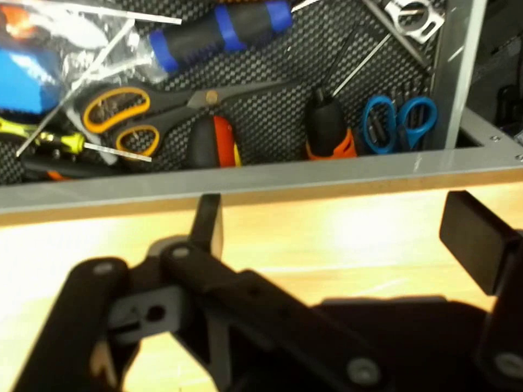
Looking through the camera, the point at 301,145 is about 45.2 centimetres away.
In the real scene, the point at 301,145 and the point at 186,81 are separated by 14.2 centimetres, point to point.
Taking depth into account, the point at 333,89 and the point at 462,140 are 13.9 centimetres apart.
